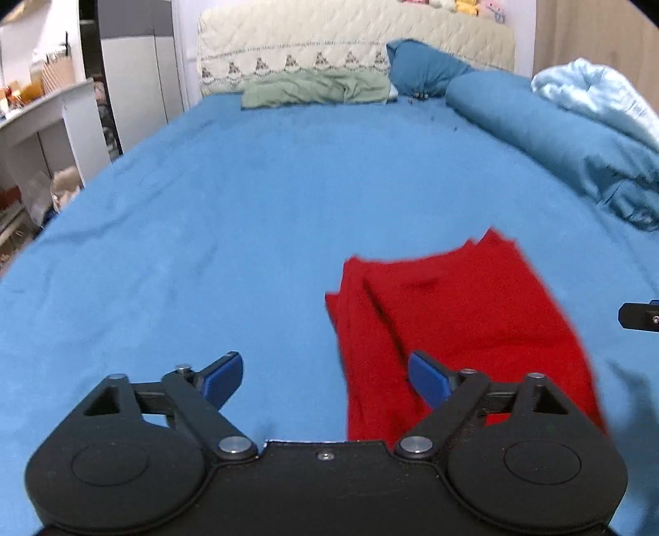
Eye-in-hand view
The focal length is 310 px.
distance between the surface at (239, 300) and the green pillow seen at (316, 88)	111.7 cm.
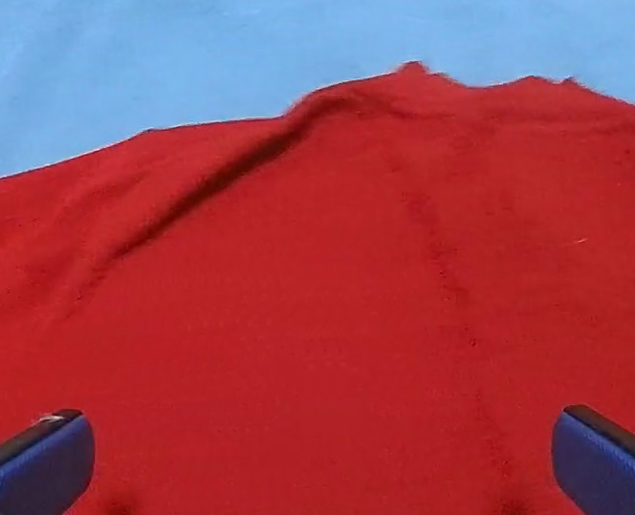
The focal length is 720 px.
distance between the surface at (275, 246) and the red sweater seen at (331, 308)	3.2 cm.
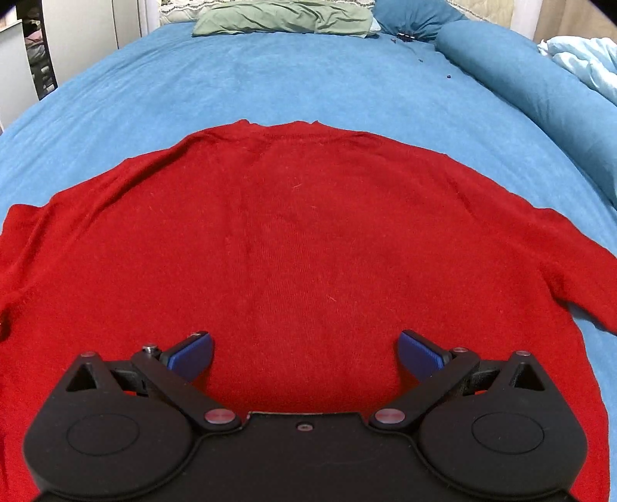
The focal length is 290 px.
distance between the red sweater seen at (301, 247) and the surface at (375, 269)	4.6 cm.
